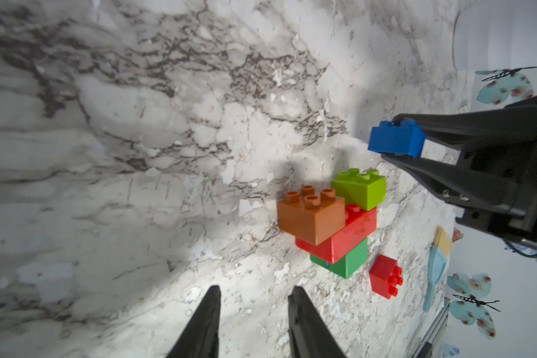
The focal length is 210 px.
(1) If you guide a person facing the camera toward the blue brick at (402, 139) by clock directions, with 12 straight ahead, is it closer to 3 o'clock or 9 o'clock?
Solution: 9 o'clock
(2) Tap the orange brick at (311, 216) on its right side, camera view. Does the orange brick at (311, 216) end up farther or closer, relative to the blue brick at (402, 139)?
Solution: Farther
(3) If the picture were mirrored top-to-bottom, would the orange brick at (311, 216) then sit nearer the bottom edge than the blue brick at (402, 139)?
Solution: No
